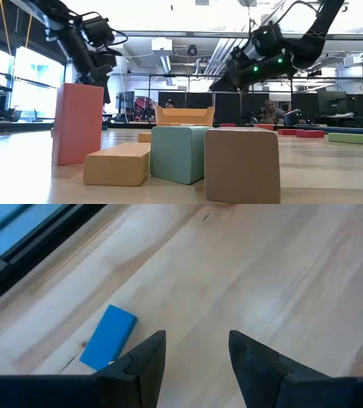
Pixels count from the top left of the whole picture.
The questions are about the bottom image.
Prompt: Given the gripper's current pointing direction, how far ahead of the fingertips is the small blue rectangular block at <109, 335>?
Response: 6.0 centimeters

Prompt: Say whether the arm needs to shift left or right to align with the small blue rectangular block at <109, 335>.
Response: left

